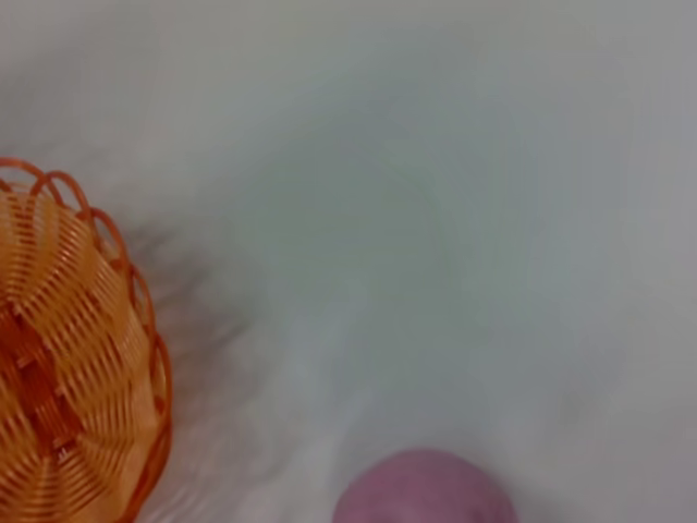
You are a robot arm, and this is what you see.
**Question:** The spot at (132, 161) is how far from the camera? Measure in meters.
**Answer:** 0.328 meters

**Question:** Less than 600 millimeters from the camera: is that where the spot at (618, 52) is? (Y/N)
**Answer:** Y

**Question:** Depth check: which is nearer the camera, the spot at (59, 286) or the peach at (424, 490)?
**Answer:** The peach at (424, 490)

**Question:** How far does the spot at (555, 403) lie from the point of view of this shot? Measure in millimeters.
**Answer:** 260 millimeters

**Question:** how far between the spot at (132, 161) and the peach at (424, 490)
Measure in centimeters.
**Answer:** 21.0 centimeters

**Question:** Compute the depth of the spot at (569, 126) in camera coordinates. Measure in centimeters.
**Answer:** 31.8 centimeters

